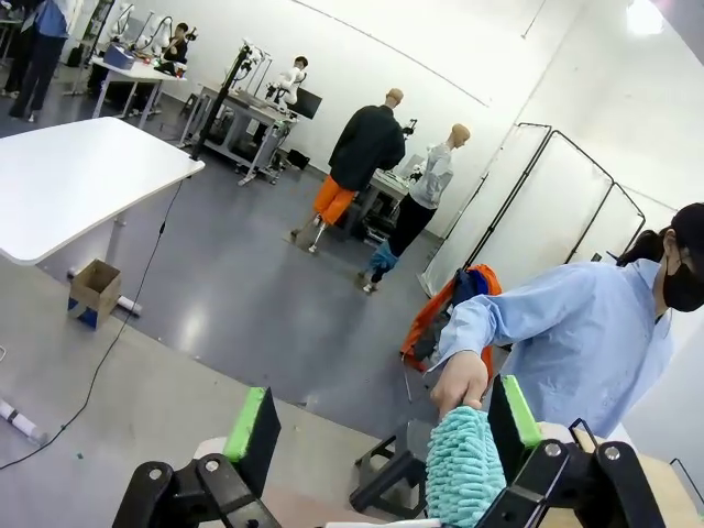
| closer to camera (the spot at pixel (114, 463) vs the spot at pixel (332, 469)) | The spot at pixel (114, 463) |
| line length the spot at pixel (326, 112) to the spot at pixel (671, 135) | 5.3 meters |
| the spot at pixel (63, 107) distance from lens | 4.0 meters |
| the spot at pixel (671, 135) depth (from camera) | 3.1 meters |
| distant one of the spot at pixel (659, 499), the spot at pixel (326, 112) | The spot at pixel (326, 112) |
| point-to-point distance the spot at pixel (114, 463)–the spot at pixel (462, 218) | 4.7 meters |
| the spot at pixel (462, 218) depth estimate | 5.1 meters |
